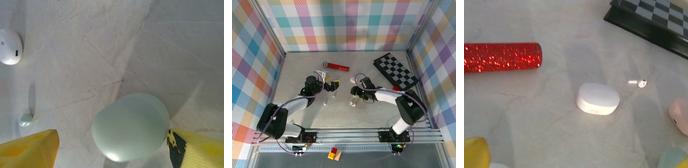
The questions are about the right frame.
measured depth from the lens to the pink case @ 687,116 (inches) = 13.3
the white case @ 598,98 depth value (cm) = 29.9
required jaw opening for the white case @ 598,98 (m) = 0.058
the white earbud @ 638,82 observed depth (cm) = 37.9
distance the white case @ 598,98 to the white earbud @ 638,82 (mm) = 106
